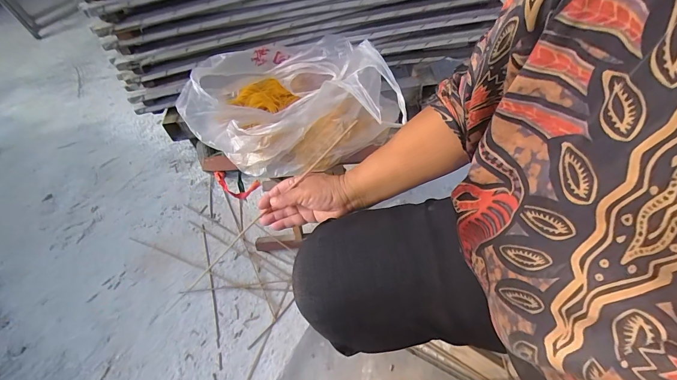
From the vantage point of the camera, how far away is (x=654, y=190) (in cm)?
15.0

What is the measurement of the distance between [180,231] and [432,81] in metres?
0.757

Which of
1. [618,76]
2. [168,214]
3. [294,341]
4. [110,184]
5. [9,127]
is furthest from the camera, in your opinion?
[9,127]

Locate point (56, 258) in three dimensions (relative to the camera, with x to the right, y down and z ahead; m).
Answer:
(-0.776, 0.189, 0.936)

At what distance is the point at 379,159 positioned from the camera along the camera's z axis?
425 millimetres

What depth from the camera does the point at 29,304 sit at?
866mm

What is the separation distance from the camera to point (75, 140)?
1.247 metres

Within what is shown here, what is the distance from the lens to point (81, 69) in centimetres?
153.4

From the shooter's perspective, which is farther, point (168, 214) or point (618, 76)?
point (168, 214)

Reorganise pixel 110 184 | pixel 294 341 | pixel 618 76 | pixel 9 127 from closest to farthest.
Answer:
pixel 618 76 < pixel 294 341 < pixel 110 184 < pixel 9 127

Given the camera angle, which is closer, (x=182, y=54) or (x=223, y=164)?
(x=223, y=164)

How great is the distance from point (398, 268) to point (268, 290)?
0.510 meters

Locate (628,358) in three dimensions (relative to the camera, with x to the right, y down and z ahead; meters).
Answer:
(0.138, 0.080, 0.162)

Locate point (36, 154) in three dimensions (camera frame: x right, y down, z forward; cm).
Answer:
(-107.7, -12.5, 121.5)

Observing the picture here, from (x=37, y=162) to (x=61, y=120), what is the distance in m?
0.225

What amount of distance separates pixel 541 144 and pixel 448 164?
199mm

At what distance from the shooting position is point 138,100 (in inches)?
31.36

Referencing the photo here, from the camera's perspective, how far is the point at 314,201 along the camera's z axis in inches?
17.55

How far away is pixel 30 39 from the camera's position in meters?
1.841

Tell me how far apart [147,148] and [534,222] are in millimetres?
1229

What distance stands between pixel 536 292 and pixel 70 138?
1.553m

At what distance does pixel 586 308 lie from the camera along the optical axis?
7.05 inches

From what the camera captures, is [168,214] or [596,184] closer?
[596,184]
